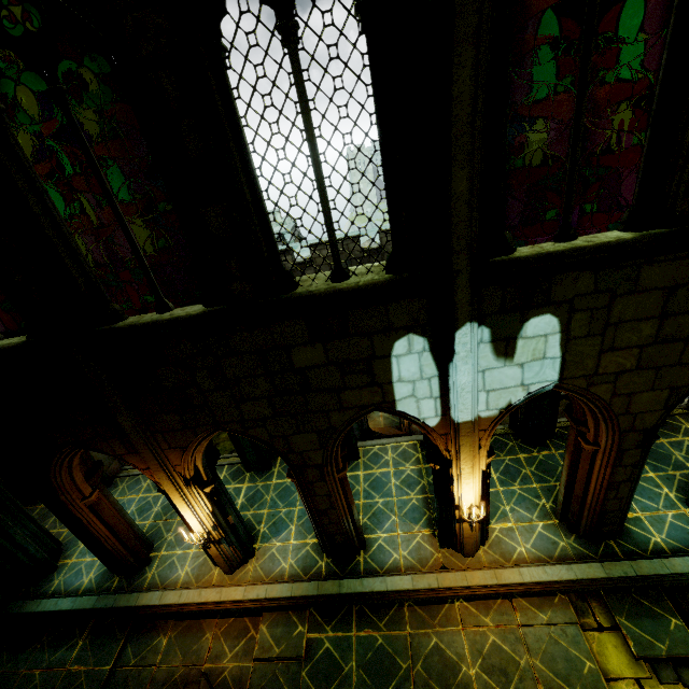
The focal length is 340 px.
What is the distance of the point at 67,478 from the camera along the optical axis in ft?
24.9

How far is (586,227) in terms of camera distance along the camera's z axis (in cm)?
502

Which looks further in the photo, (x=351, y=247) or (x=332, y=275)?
(x=351, y=247)

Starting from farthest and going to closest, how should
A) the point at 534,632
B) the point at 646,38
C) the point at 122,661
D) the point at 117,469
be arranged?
1. the point at 646,38
2. the point at 117,469
3. the point at 122,661
4. the point at 534,632

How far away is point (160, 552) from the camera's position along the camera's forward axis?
9727 mm

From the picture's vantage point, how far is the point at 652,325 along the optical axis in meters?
5.08

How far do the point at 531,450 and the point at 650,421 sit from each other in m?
4.59

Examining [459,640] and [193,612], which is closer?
[459,640]

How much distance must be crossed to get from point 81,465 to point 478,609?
9421mm

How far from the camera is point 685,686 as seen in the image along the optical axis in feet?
19.7

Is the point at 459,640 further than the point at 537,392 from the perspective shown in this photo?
Yes

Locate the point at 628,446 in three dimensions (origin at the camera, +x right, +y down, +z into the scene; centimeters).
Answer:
(520, 187, 632)

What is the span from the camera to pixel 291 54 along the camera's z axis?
382 cm

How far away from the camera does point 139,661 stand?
25.7 feet

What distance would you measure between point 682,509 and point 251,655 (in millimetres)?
10380

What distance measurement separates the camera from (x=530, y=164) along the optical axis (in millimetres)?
53156

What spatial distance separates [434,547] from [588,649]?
3.18 meters

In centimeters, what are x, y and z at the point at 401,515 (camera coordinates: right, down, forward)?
(152, 460, 929)

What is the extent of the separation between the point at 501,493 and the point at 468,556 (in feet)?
6.63

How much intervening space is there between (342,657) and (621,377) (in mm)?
7648

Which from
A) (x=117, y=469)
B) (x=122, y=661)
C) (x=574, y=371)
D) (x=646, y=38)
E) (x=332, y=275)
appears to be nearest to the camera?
(x=332, y=275)

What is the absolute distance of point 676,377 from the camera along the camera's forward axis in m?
5.52

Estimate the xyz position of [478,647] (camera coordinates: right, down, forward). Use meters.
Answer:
(2.67, 6.04, 6.87)
